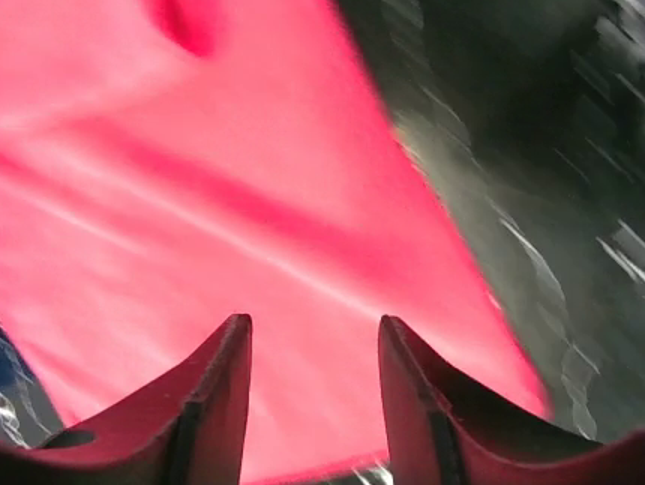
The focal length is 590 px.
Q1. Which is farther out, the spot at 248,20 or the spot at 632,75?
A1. The spot at 248,20.

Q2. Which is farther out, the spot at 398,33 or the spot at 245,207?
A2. The spot at 245,207.

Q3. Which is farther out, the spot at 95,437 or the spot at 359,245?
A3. The spot at 359,245.

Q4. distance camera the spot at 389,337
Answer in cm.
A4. 13.0 cm.

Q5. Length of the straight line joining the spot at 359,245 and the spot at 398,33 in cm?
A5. 7.8 cm.

